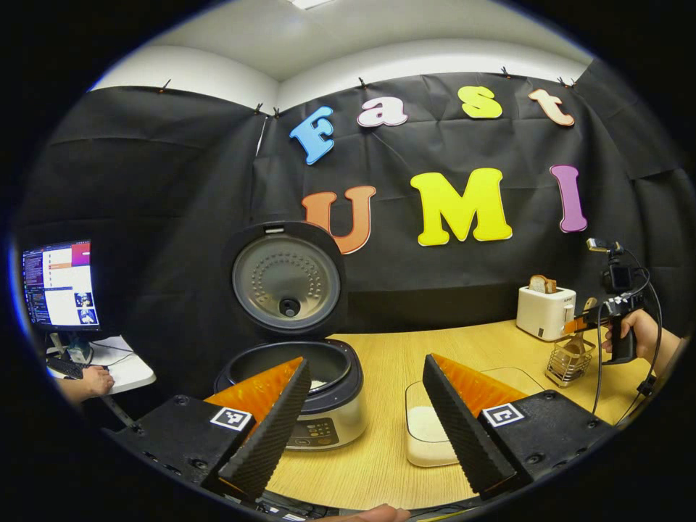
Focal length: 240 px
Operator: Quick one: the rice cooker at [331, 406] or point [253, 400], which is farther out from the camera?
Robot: the rice cooker at [331, 406]
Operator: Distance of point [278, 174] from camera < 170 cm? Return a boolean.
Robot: true
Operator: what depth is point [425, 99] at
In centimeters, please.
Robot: 68.5 cm
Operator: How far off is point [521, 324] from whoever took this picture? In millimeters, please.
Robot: 538 mm
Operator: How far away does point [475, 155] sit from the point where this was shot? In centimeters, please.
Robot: 62.9 cm
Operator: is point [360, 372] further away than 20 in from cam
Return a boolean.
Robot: false
